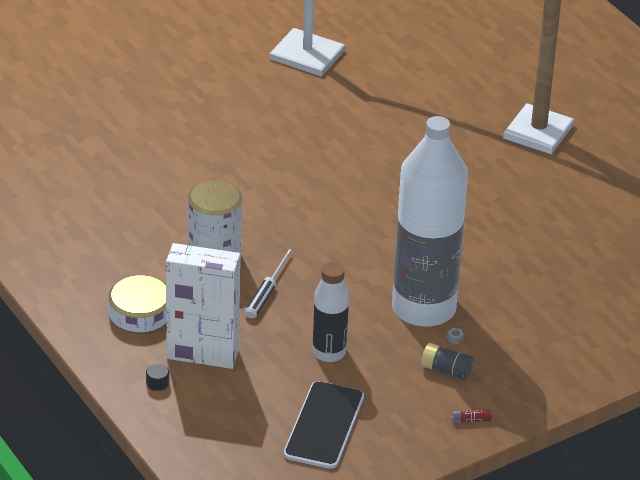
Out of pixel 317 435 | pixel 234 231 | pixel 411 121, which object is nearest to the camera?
pixel 317 435

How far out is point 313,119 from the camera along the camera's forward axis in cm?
385.7

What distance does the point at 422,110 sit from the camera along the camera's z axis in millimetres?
3883

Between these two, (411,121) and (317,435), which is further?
(411,121)

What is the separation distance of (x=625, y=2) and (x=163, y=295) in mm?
2073

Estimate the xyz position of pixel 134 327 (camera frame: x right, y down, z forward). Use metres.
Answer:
(-0.247, 0.117, 3.472)

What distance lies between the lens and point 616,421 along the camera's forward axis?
14.287 feet

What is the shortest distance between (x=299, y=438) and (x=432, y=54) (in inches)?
34.65

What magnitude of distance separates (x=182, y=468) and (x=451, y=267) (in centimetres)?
46.3

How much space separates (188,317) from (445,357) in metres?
0.342

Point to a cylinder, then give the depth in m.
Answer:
(157, 377), 3.385 m

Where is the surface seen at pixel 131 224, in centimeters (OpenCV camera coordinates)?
(-26.5, -2.2, 365.6)

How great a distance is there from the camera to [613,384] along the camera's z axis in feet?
11.270

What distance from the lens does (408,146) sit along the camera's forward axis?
3815 mm

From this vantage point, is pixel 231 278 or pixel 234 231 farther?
pixel 234 231

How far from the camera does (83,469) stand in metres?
4.227

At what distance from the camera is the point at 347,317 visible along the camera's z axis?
3.422 metres

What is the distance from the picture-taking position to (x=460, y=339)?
3.485m
